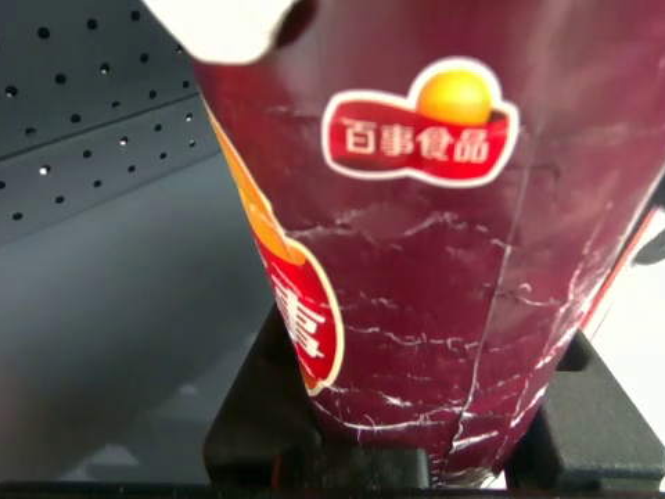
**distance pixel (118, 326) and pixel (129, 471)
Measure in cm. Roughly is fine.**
approx. 9 cm

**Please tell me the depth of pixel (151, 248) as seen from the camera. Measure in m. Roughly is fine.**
approx. 0.32 m

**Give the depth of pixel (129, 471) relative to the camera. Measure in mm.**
approx. 223 mm

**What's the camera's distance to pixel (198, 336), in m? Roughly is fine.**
approx. 0.28 m

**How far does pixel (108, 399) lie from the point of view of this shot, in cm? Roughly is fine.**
approx. 25 cm

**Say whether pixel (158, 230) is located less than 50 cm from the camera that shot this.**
yes

